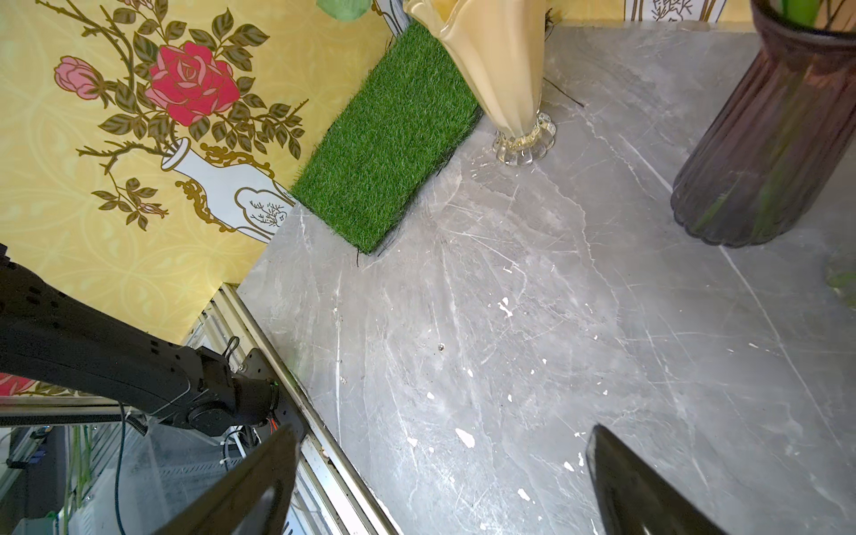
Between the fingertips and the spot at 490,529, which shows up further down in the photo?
The spot at 490,529
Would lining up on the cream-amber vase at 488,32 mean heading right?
Yep
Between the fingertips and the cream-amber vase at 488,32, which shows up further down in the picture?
The fingertips
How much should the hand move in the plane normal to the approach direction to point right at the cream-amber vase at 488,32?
Right by 1.7 in, up by 5.6 in
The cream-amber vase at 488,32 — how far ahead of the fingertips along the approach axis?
~10.2 in
